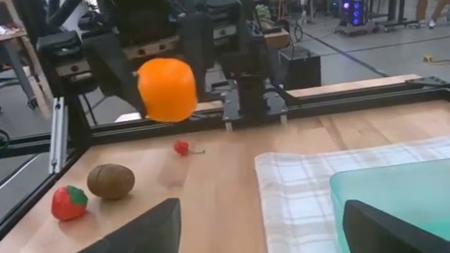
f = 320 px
Nudge the red strawberry located at <68, 204> a little leftward in the picture: are the orange located at <166, 82> and the red strawberry located at <68, 204> then further apart or closer together?
Answer: further apart
If a sideways scanning beam hits the orange located at <166, 82> after the red strawberry located at <68, 204>, is it travelling toward the left or right?
Answer: right
